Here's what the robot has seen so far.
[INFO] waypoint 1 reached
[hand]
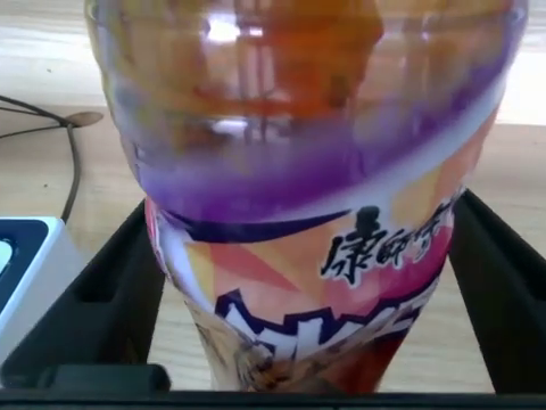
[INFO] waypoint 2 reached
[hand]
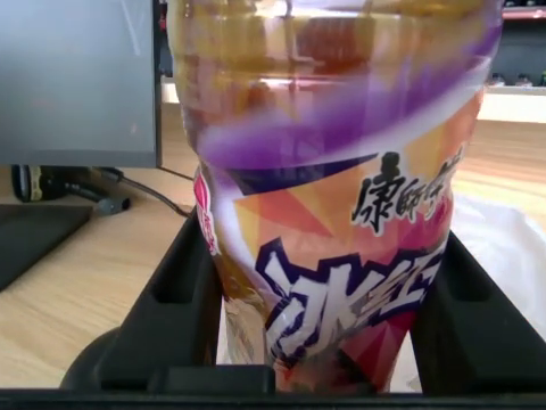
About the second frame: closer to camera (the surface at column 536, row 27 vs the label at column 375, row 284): The label at column 375, row 284
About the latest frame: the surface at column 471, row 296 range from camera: 8.3 cm
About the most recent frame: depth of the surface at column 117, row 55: 35.2 cm
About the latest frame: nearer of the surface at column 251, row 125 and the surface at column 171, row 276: The surface at column 251, row 125
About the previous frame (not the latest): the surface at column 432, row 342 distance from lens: 19.7 cm
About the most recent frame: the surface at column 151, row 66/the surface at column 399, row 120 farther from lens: The surface at column 151, row 66
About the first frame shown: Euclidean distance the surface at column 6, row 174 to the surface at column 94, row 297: 35.8 cm
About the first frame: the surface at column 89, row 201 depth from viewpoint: 32.0 cm
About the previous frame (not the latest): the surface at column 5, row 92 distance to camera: 49.6 cm
